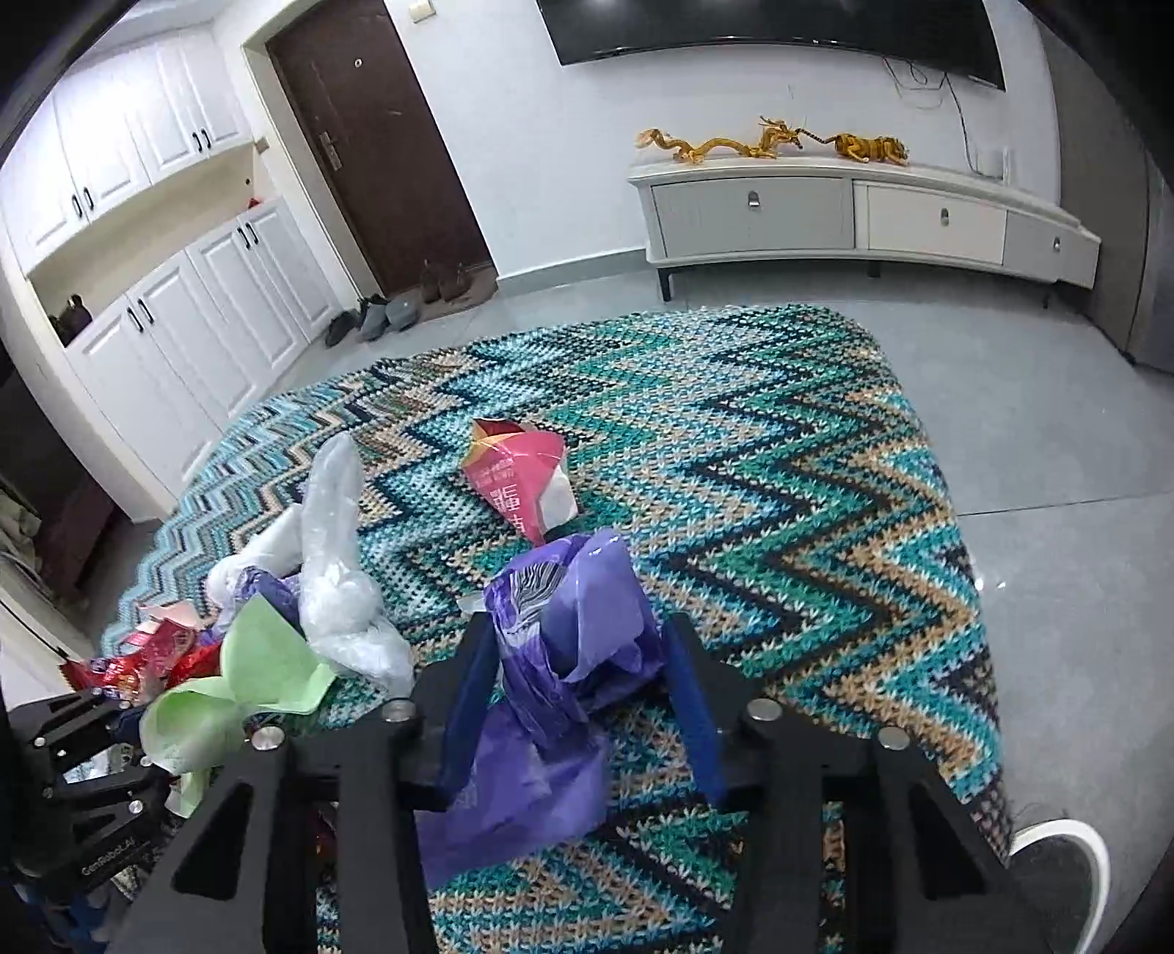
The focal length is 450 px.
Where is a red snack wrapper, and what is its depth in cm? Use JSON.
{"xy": [515, 465], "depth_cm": 15.9}
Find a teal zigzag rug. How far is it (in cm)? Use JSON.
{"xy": [756, 448], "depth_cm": 16.7}
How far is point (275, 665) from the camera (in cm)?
14.3
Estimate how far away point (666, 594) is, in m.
0.138
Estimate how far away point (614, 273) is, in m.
1.459
